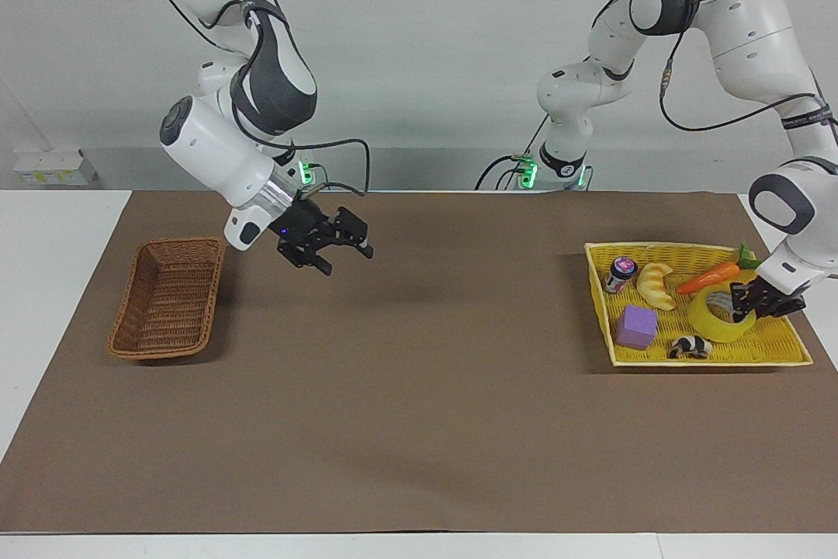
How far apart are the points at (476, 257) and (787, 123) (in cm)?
62.3
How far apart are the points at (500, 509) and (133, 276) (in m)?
0.86
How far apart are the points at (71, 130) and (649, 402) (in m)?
2.11
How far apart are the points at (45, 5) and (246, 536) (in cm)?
164.6
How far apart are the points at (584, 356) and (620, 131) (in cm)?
123.7
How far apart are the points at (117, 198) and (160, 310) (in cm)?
40.6
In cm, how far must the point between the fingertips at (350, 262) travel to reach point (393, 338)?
24.4
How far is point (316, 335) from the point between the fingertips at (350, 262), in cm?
24.9
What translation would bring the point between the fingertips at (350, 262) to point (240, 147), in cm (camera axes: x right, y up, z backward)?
-11.7, 14.2, 19.8
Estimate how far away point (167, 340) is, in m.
0.97
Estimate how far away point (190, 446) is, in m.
0.86
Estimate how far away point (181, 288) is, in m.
1.04
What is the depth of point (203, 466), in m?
0.84
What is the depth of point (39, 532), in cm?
77.3
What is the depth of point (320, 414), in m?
0.90
